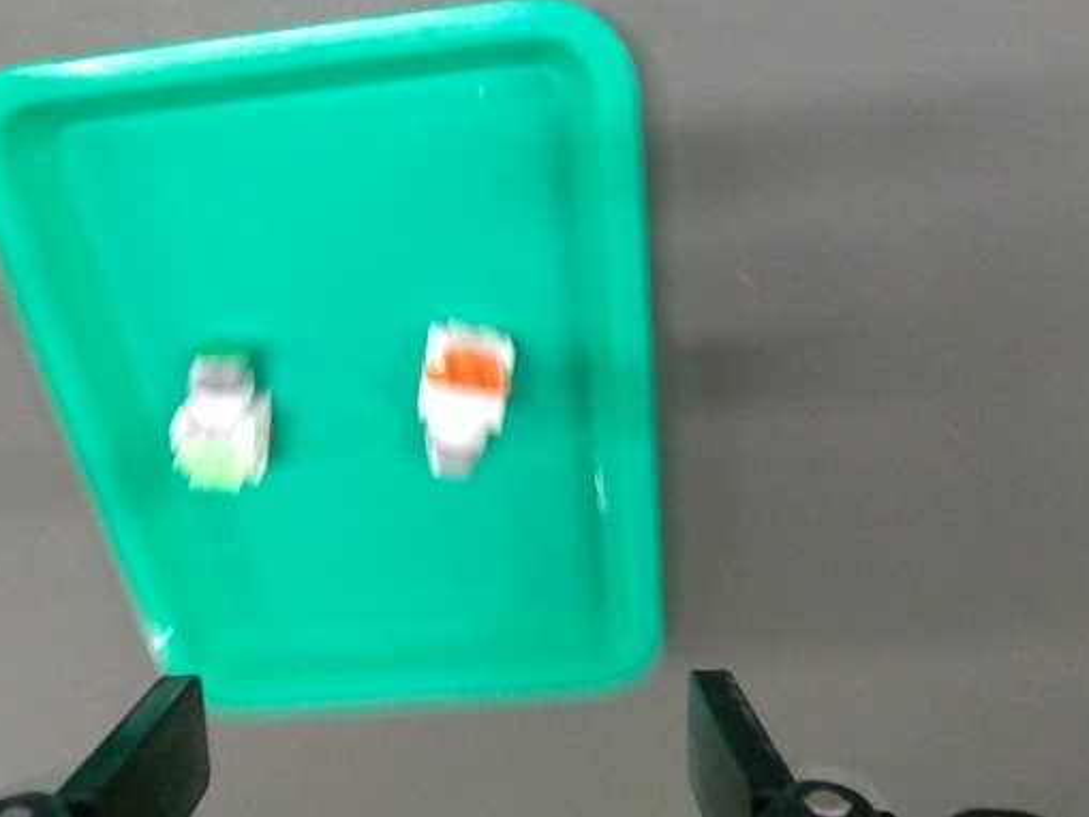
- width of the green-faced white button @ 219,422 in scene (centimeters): 4.4
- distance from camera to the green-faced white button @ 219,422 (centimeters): 37.6
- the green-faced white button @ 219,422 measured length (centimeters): 6.4
